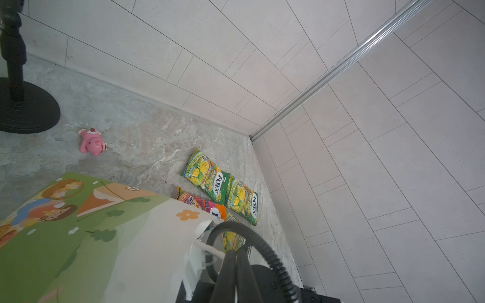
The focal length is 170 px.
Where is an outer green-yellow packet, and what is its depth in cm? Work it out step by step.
Pixel: (241, 196)
Edges: (235, 211), (251, 189)
Apparent size = sqrt((251 - 235)**2 + (211 - 189)**2) = 27 px
Real size ~ 10.8 cm
Distance from the camera = focal length * real size / apparent size = 170 * 10.8 / 27 = 68.0 cm
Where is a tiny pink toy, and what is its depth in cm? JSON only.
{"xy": [93, 144], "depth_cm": 37.0}
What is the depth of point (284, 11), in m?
0.491
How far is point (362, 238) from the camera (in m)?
0.627
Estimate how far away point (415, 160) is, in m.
0.558
